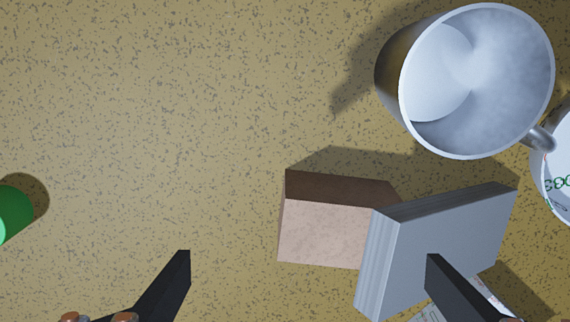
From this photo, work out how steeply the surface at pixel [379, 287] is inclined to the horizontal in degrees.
54
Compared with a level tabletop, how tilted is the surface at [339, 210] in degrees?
0
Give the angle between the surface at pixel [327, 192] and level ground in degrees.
90
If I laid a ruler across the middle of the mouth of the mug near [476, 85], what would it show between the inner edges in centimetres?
7.6
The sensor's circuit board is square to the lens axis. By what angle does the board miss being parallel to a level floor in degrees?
17
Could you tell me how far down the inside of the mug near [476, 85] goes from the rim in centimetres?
7.3
